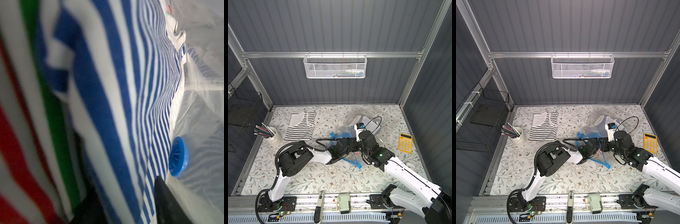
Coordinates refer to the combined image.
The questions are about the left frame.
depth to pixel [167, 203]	0.064 metres
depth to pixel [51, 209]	0.075 metres
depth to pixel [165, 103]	0.153 metres
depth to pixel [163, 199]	0.068 metres
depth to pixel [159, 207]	0.071 metres
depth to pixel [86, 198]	0.074 metres
